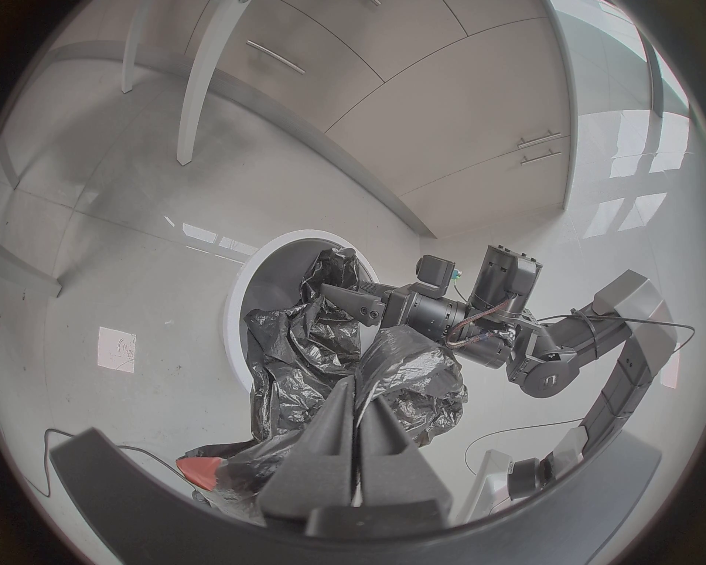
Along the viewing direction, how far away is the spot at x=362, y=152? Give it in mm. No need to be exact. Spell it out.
Five hundred twenty-nine millimetres

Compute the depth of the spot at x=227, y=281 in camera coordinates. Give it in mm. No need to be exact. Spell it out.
Three hundred fifty-four millimetres

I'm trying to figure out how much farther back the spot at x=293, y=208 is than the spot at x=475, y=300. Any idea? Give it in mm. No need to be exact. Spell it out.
Three hundred twenty-nine millimetres

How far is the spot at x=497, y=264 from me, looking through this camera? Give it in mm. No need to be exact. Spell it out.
One hundred forty-nine millimetres

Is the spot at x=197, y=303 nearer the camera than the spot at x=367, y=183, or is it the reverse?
The spot at x=197, y=303

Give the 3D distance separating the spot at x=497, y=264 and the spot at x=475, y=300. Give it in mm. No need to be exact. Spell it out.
Forty-two millimetres

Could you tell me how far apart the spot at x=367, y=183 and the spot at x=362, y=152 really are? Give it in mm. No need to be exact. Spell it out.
Two hundred six millimetres

